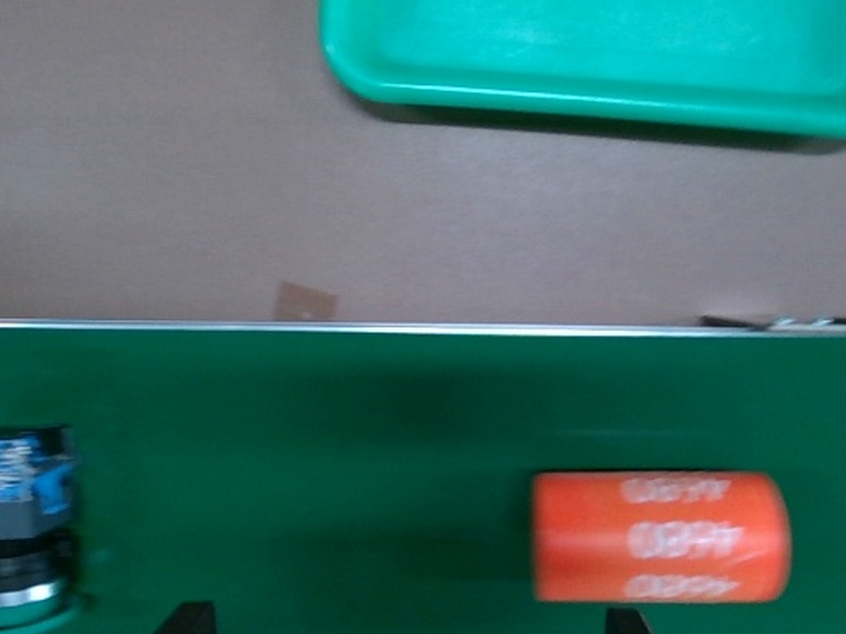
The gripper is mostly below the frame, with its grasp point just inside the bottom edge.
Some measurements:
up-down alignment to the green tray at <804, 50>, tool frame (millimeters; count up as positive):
191
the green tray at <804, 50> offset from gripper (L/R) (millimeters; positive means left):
-165
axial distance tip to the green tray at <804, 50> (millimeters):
149
